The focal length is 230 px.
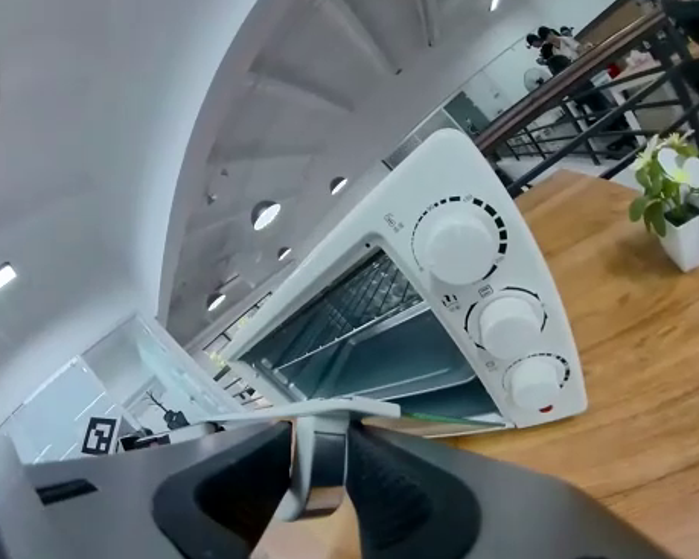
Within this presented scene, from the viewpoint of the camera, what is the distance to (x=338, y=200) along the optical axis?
19.041ft

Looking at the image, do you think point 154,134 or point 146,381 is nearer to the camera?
point 154,134

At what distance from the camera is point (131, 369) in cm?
240.4

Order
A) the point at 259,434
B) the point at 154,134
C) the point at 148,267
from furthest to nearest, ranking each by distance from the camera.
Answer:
the point at 148,267 → the point at 154,134 → the point at 259,434

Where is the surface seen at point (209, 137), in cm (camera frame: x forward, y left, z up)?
(127.5, 89.8, 97.8)

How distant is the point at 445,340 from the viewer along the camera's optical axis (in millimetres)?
294

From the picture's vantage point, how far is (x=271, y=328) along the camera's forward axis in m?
0.26

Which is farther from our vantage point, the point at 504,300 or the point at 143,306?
the point at 143,306

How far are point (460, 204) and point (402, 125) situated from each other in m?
5.91

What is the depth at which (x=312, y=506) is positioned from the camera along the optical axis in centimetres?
7.6

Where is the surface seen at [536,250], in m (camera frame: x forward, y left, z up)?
(0.116, -0.107, 0.019)

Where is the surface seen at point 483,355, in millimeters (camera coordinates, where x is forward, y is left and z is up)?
(158, -103, -55)

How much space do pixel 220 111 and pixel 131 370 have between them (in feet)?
11.95

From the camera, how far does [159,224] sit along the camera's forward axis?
1.62 m

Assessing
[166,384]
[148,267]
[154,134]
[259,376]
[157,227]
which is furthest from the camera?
[166,384]

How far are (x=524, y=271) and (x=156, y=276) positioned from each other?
2.92 meters

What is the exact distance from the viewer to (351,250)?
162 mm

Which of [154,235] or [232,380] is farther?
[232,380]

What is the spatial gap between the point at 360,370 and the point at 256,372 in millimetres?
185

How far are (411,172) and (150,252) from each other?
2689 millimetres

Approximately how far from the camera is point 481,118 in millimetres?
4322

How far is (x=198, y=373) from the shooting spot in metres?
2.46

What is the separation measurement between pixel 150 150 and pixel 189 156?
44.2cm
